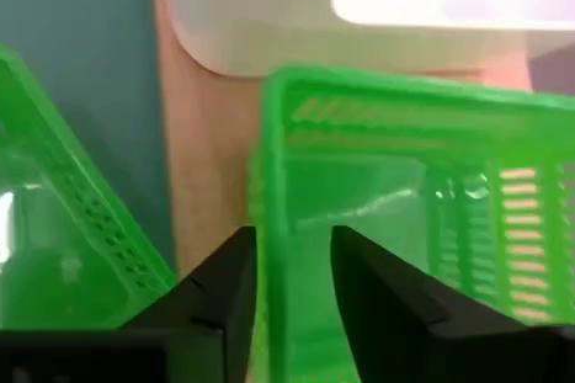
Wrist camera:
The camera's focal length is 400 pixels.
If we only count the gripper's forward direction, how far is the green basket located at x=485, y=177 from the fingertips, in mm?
About 88 mm.
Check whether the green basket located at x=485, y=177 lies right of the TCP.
Yes
